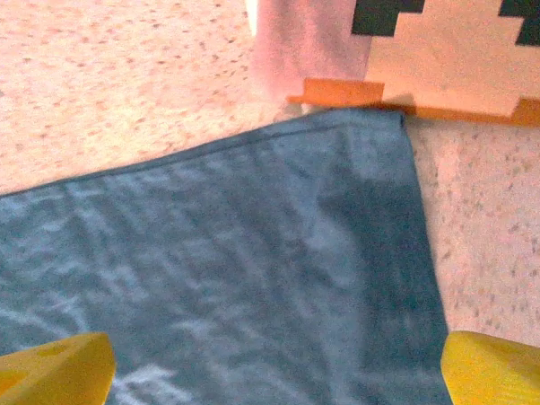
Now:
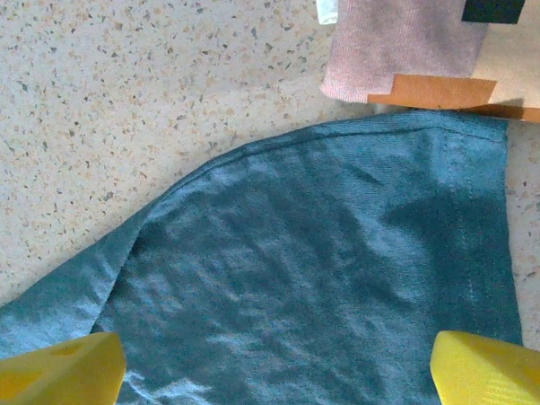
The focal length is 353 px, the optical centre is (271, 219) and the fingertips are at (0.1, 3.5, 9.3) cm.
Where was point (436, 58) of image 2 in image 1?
[335, 65]
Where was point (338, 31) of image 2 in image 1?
[256, 43]
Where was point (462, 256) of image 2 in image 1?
[386, 242]
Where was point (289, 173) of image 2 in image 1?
[239, 171]
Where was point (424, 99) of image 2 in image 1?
[333, 99]
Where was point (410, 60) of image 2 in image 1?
[315, 66]
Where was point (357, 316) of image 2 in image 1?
[303, 300]
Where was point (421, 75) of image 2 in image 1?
[325, 79]
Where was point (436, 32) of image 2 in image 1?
[332, 43]
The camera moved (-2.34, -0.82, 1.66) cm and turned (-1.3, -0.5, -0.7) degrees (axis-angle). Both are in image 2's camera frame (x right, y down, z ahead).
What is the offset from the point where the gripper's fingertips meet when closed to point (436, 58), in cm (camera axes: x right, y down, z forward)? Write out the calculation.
Match in image 1: (335, 65)
Lens distortion: small
Corrected for the turn = (335, 65) rotated by (1.3, 0.5, 0.7) degrees = (341, 56)
Parallax in x = 341 - 436 = -95 px
Pixels from centre = 341 - 271 = 70 px
Depth = (focal length · move right - pixels from centre · move ahead) / parallax = (353 · (-2.34) - 70 · 1.66) / (-95) = (-826.02 - 116.2) / (-95) = -942.22 / (-95) = 9.9 cm
Right of the camera = (x - centre x) · depth / focal length = (436 - 271) · 9.9 / 353 = 4.6 cm
Down from the camera = (y - centre y) · depth / focal length = (58 - 219) · 9.9 / 353 = -4.5 cm
Offset = (right, down, depth) - fingertips = (4.6, -4.5, 9.9) - (0.1, 3.5, 9.3) = (4.5, -8.0, 0.6) cm
If I closed now, would that point be between the fingertips? no
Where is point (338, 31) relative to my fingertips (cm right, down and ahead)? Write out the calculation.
Match in image 1: (256, 43)
Lens distortion: small
Corrected for the turn = (256, 43) rotated by (1.3, 0.5, 0.7) degrees = (261, 33)
Parallax in x = 261 - 338 = -77 px
Pixels from centre = 261 - 271 = -10 px
Depth = (focal length · move right - pixels from centre · move ahead) / parallax = (353 · (-2.34) - (-10) · 1.66) / (-77) = (-826.02 - (-16.6)) / (-77) = -809.42 / (-77) = 10.5 cm
Right of the camera = (x - centre x) · depth / focal length = (338 - 271) · 10.5 / 353 = 2.0 cm
Down from the camera = (y - centre y) · depth / focal length = (31 - 219) · 10.5 / 353 = -5.6 cm
Offset = (right, down, depth) - fingertips = (2.0, -5.6, 10.5) - (0.1, 3.5, 9.3) = (1.9, -9.1, 1.2) cm
If I closed now, would that point be between the fingertips? no
